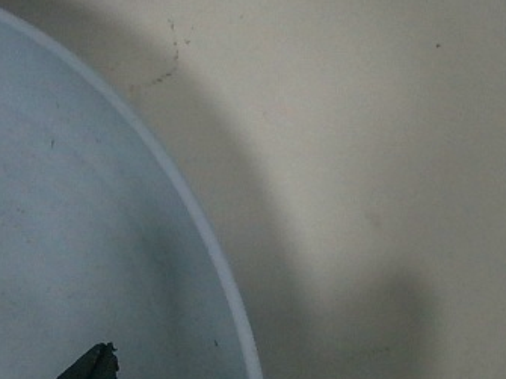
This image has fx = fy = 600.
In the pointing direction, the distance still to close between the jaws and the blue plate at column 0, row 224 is 4.0 centimeters.
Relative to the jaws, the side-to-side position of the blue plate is 7.3 centimeters to the left.
